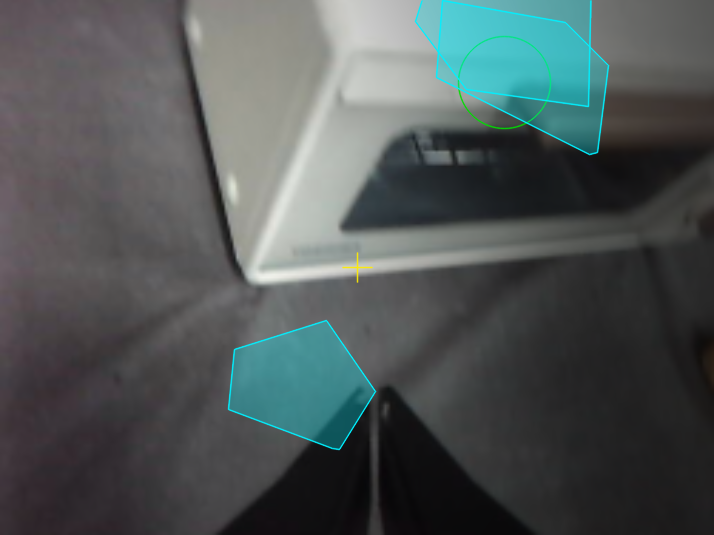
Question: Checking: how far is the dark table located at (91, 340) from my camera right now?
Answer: It's roughly 33.2cm from the lens.

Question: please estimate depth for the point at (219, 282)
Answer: 37.3cm from the camera.

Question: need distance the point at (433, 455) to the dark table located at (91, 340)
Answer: Estimated: 28.4cm.

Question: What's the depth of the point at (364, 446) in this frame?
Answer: Depth: 10.6cm.

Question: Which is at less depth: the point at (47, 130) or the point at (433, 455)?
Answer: Going with the point at (433, 455).

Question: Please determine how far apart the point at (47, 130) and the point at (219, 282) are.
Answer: Best guess: 14.2cm.

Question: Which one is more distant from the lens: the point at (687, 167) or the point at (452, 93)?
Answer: Looks like the point at (687, 167).

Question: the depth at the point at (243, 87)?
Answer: Roughly 30.9cm.

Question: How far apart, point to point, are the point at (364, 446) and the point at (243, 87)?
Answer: Estimated: 24.3cm.

